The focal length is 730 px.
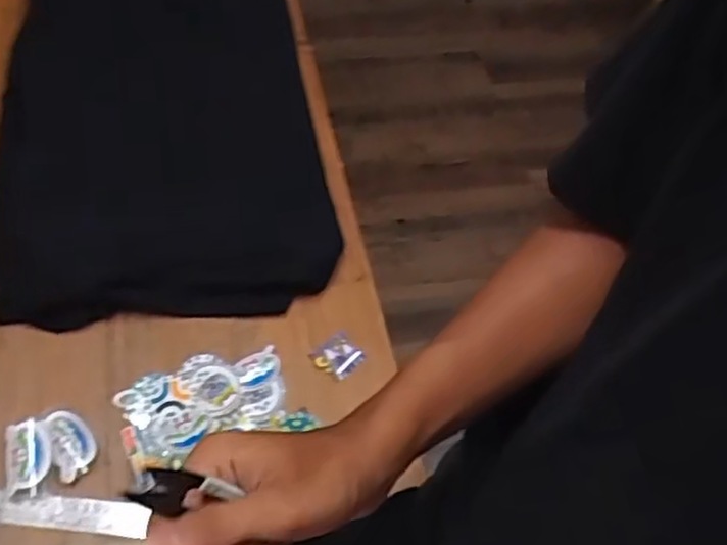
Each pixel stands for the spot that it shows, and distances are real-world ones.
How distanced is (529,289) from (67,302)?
19.63 inches

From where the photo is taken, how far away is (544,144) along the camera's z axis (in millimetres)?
2092

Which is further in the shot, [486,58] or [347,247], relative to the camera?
[486,58]

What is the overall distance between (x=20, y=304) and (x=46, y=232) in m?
0.091

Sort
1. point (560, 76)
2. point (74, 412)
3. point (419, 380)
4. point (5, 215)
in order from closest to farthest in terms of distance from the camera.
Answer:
point (419, 380), point (74, 412), point (5, 215), point (560, 76)

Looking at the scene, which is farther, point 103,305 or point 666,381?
point 103,305

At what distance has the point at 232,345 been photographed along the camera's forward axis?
769 mm

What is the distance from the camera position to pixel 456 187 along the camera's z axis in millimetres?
2002

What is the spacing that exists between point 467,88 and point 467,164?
0.299 m

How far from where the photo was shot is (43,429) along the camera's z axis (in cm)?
66.8

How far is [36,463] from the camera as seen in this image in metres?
0.652

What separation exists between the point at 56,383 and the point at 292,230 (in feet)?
1.010

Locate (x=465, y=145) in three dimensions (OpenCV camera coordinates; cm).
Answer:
(27.9, -35.5, 209.1)

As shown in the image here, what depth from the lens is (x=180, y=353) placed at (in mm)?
752

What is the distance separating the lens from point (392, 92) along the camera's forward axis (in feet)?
7.028

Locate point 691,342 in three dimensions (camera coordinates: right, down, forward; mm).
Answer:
(186, 40, 438)

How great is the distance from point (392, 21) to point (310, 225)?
1588mm

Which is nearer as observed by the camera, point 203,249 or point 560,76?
point 203,249

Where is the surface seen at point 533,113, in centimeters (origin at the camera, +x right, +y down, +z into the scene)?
(48.1, -45.5, 216.6)

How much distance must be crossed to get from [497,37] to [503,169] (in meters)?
0.540

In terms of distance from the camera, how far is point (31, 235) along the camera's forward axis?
0.773 m

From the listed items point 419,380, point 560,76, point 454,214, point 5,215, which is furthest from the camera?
point 560,76

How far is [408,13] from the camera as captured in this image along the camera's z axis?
7.568 ft
